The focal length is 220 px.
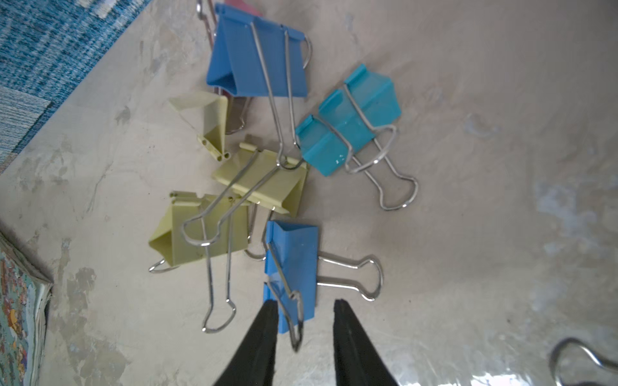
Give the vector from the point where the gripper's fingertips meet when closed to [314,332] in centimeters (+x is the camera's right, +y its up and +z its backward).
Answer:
(0.5, -3.2, -4.0)

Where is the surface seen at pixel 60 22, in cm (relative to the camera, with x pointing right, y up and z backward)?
(-23.9, 15.4, -21.2)

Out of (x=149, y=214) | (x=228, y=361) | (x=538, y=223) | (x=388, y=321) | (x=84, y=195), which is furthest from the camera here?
(x=84, y=195)

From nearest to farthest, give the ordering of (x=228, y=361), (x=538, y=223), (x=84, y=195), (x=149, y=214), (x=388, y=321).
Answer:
(x=538, y=223)
(x=388, y=321)
(x=228, y=361)
(x=149, y=214)
(x=84, y=195)

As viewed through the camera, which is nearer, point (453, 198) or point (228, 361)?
point (453, 198)

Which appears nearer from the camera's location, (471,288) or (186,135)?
(471,288)

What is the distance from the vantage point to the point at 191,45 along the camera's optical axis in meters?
0.176

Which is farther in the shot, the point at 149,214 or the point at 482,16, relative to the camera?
the point at 149,214

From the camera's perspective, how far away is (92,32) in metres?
0.229

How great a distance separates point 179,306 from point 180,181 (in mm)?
96

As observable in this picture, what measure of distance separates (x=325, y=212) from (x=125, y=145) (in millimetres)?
205

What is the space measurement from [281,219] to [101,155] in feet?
0.700

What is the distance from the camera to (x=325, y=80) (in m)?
0.133

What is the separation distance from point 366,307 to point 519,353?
6.7 cm

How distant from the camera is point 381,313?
4.74 inches

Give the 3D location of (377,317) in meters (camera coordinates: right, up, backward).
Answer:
(0.040, -0.066, -0.121)

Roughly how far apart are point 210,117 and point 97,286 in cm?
22.7

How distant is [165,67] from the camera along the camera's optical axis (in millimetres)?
187

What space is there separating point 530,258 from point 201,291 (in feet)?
0.658

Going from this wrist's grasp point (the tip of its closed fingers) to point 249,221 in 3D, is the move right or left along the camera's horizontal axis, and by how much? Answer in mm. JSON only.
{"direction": "left", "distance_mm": 40}

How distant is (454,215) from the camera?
10.8cm

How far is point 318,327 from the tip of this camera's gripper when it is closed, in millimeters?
48

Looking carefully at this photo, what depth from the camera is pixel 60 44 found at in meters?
0.228

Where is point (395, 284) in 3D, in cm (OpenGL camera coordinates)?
(4.9, -4.7, -11.8)

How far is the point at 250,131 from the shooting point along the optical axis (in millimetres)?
154

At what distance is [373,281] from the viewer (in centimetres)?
12.2

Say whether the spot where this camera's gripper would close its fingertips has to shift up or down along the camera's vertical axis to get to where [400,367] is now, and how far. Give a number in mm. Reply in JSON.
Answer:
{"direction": "down", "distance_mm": 38}
